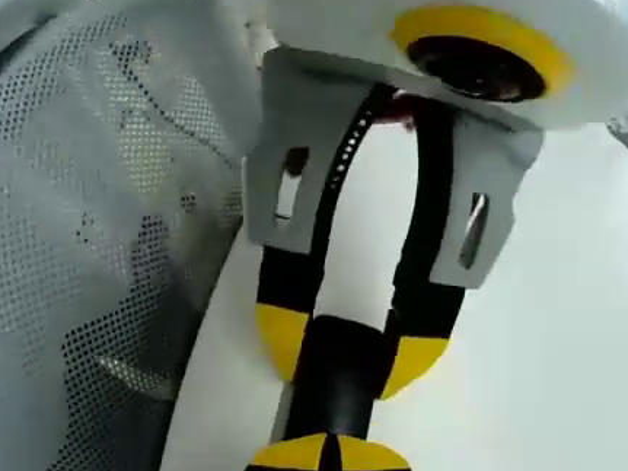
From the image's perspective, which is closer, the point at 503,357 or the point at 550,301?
the point at 503,357

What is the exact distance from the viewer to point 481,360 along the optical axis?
15.2cm

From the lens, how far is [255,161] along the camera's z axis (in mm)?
98

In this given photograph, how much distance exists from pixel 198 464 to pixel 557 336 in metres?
0.24

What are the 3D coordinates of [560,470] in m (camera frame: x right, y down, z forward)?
(0.162, 0.144, 0.106)

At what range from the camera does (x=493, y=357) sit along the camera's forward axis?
0.15 meters

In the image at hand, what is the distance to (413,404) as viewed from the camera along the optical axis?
0.447 feet

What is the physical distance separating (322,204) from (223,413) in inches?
4.29

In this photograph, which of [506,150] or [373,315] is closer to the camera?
[506,150]

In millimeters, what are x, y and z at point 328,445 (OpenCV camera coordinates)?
(5, 73, 90)

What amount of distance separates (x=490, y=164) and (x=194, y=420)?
0.17m

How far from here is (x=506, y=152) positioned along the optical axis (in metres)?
0.08

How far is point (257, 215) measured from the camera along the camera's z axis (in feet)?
0.34

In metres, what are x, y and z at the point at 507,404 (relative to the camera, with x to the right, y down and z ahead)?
(0.116, 0.096, 0.136)

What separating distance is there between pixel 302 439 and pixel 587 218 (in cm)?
36.6

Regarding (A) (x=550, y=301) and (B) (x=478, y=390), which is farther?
(A) (x=550, y=301)

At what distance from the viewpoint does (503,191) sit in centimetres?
8.9

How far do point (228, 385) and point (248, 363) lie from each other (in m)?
0.02

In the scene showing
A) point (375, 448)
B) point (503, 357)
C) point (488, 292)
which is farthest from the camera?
point (488, 292)

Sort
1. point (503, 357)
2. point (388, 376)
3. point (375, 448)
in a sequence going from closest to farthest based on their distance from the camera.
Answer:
point (375, 448) → point (388, 376) → point (503, 357)

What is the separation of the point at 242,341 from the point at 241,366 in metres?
0.01

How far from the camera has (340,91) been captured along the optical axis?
0.09 m

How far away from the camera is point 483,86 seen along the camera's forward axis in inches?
1.55
